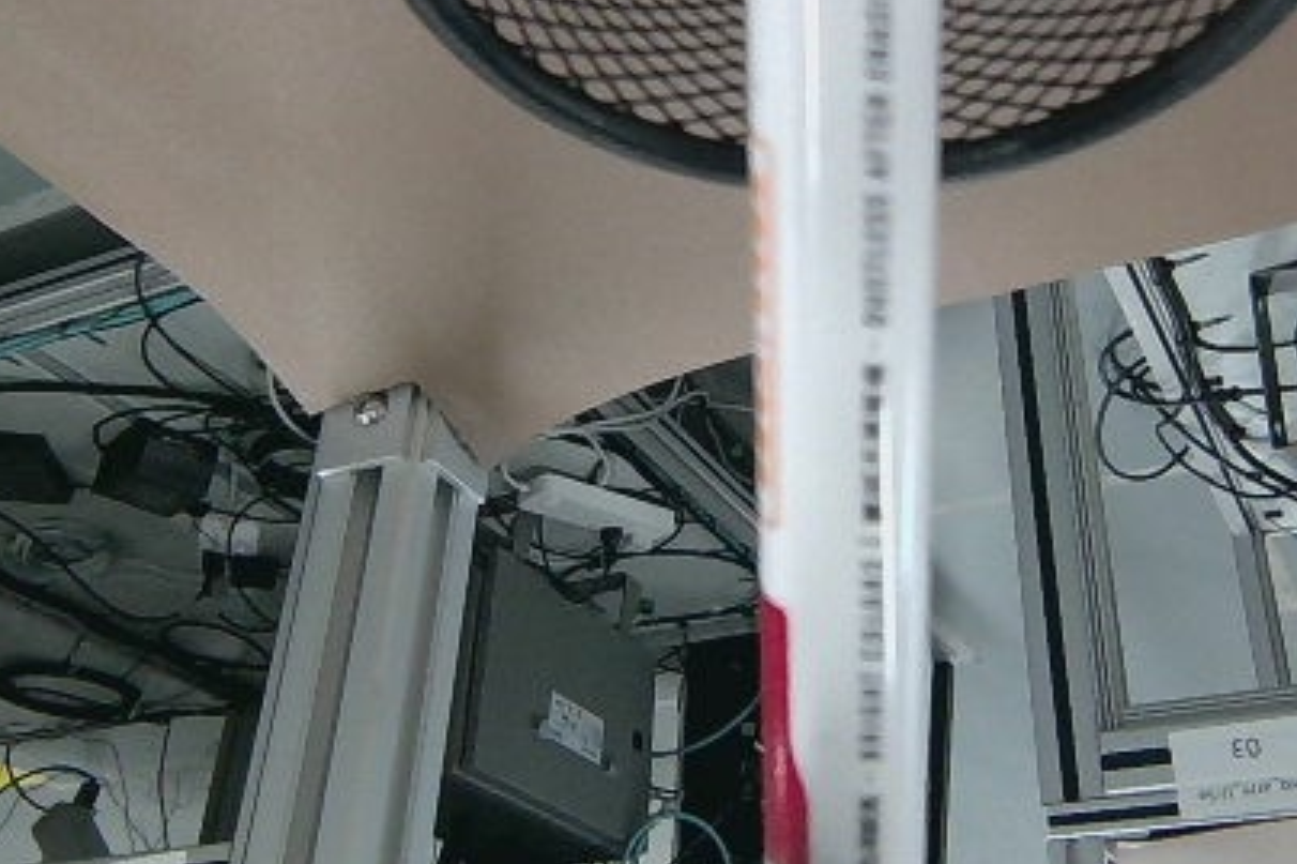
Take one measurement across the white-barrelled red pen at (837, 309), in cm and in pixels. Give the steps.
True span ~ 1.3 cm
Edges: (756, 309), (935, 309)
Apparent span = 935 - 756 = 179 px
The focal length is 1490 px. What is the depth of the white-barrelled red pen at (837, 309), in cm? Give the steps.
Distance from the camera = focal length * true span / apparent span = 1490 * 1.3 / 179 = 10.8 cm
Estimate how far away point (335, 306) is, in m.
0.364
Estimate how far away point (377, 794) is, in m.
0.339
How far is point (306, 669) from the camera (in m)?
0.361
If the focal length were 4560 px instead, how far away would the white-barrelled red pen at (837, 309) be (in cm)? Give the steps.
Distance from the camera = focal length * true span / apparent span = 4560 * 1.3 / 179 = 33.1 cm
